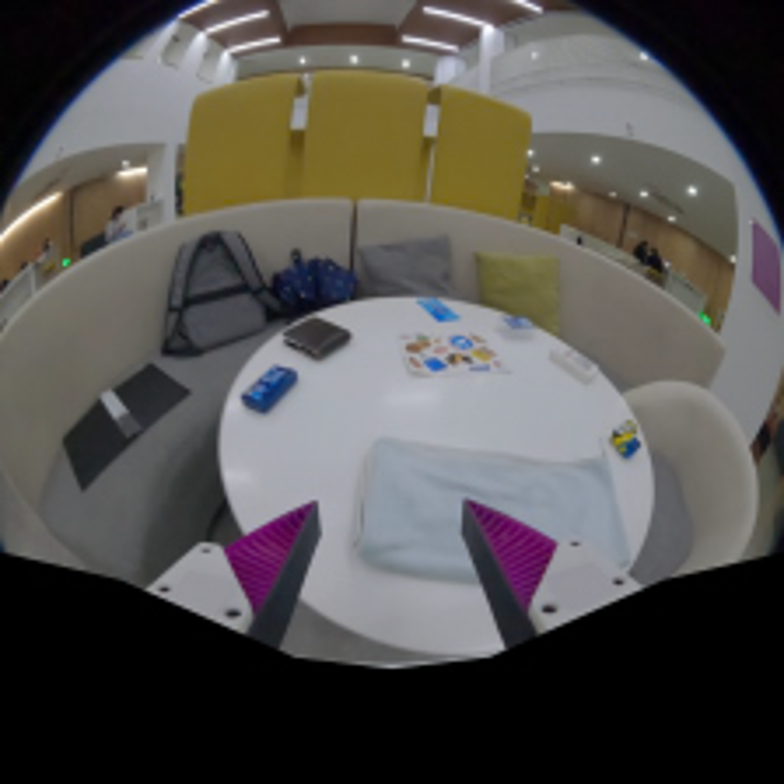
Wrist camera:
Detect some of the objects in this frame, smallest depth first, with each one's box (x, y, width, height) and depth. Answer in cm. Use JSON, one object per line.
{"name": "light blue towel", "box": [357, 438, 273, 143], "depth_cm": 33.2}
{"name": "yellow and blue packet", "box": [609, 420, 31, 38], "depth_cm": 43.7}
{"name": "blue packet", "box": [242, 364, 56, 49], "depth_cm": 47.9}
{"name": "black wallet", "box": [284, 318, 66, 42], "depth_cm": 59.0}
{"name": "sticker sheet", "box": [399, 332, 109, 46], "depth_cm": 61.4}
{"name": "white box", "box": [550, 350, 48, 32], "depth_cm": 62.5}
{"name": "blue packet", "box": [416, 298, 42, 24], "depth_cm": 79.8}
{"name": "gray backpack", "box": [164, 231, 116, 126], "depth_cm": 96.2}
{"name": "gray pillow", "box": [357, 234, 98, 64], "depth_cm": 124.1}
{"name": "yellow green pillow", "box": [476, 252, 84, 84], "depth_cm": 125.1}

